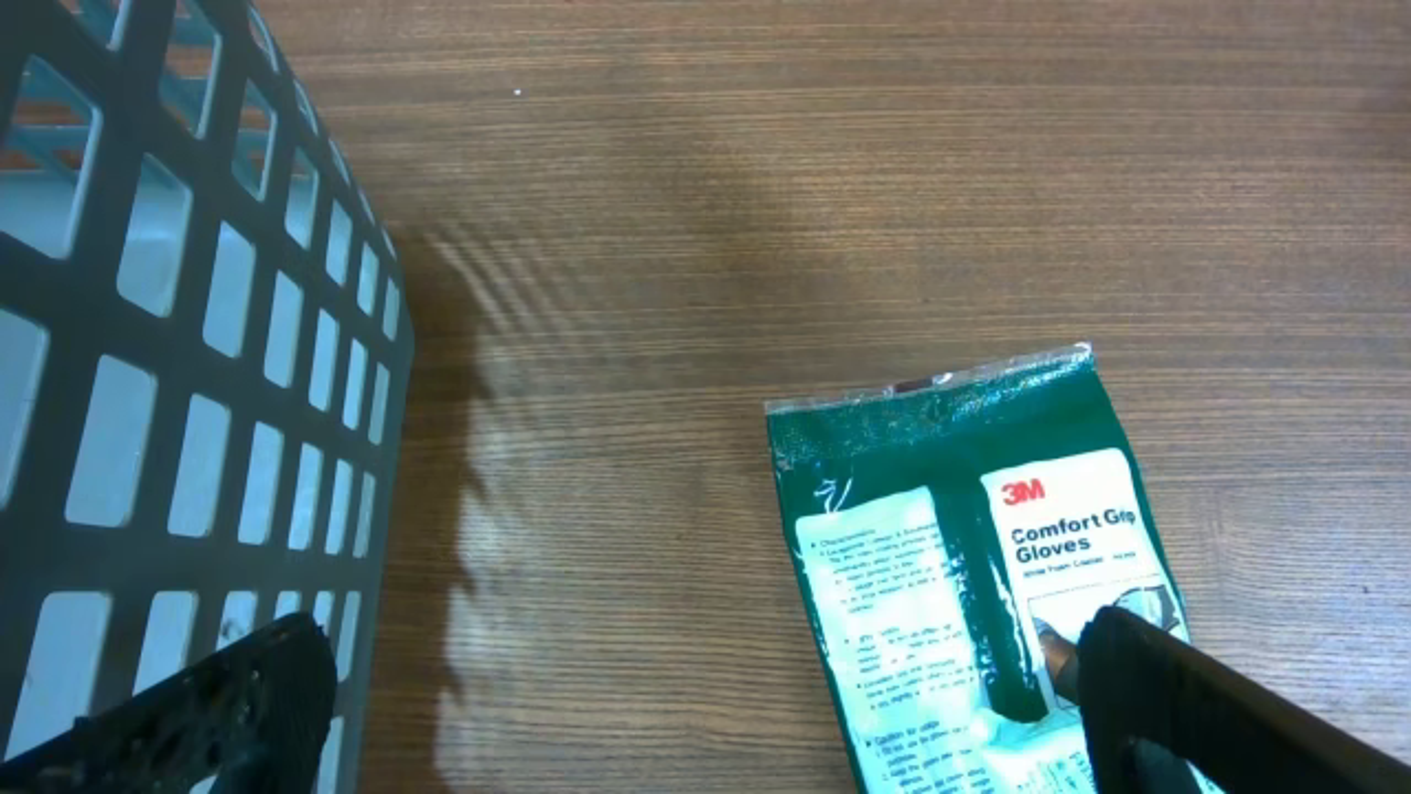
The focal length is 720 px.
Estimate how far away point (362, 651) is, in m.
0.245
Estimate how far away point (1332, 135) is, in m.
0.319
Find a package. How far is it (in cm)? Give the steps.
Location: (966, 510)
Opposite edges: (810, 619), (1163, 553)
Apparent span = √((1163 - 810)² + (619 - 553)²) = 359 px
True span ≈ 13.0 cm
Depth = focal length × true span / apparent span = 720 × 13.0 / 359 = 26.1 cm
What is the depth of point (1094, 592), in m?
0.252
